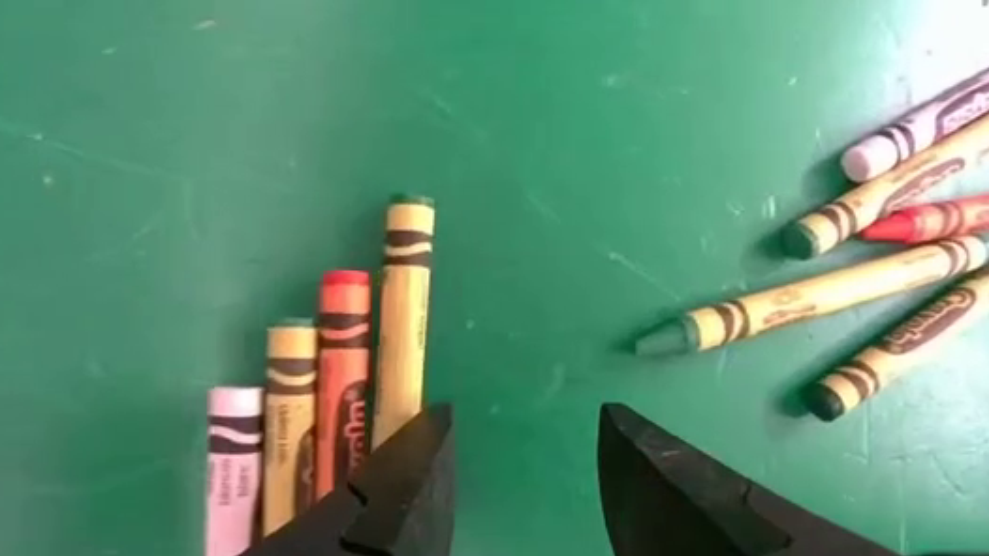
If you slide a sheet of paper up over the printed photo from its bottom edge, which of the yellow crayon at x=412, y=209 or the long olive-yellow crayon at x=724, y=322 gets hidden first?
[a] the yellow crayon
[b] the long olive-yellow crayon
b
After turning the printed photo 180 degrees, which side of the yellow crayon at x=412, y=209 is the long olive-yellow crayon at x=724, y=322 on, left or right?
[a] left
[b] right
a
If this shot were printed on clear film and looked at from the front, would the yellow-green crayon at x=290, y=337 appear on the left or right of the long olive-yellow crayon at x=724, y=322?
[a] left
[b] right
a
If this photo were flipped top-to-bottom, on which side would the yellow-green crayon at x=290, y=337 appear, right or left?
[a] right
[b] left
b
Suppose the image is mirrored top-to-bottom; is the long olive-yellow crayon at x=724, y=322 then positioned lower in it than the yellow crayon at x=412, y=209?
[a] yes
[b] no
b
